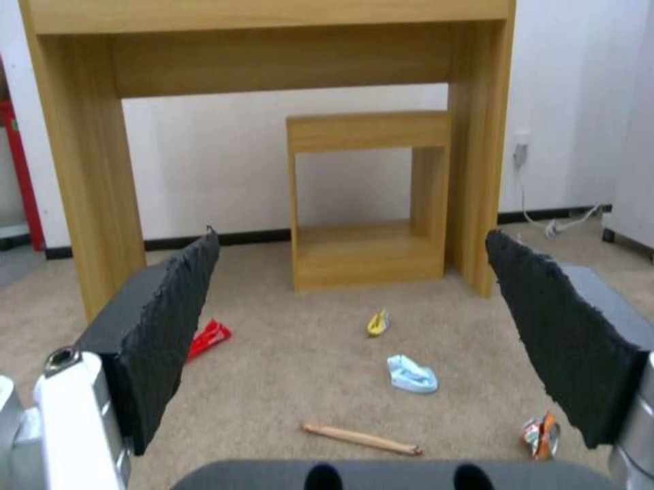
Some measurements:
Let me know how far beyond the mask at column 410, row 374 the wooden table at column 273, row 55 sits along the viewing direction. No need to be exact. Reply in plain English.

Along the optical axis, the wooden table at column 273, row 55 lies beyond the mask at column 410, row 374 by 0.4m.

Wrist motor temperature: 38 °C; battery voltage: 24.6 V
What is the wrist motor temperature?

The wrist motor temperature is 38 °C.

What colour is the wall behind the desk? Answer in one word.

White

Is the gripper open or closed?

Wide open

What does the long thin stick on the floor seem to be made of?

It seems to be made of wood.

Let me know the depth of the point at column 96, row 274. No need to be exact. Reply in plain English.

From the lens, the point at column 96, row 274 is about 1.1m away.

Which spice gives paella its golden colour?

Saffron

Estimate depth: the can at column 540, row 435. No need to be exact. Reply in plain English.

The distance between the lens and the can at column 540, row 435 is 0.6m.

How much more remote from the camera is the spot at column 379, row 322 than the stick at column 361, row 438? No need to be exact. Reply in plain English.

The spot at column 379, row 322 sits deeper in the scene than the stick at column 361, row 438, by 0.3m.

